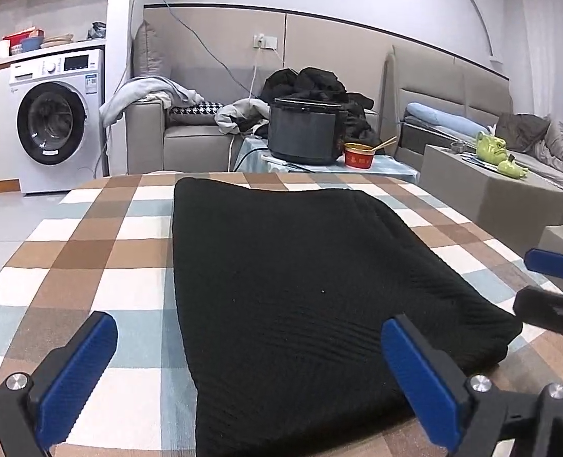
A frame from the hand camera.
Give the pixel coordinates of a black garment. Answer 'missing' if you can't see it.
x=298, y=306
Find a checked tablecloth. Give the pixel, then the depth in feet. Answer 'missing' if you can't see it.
x=92, y=260, 1.1 feet
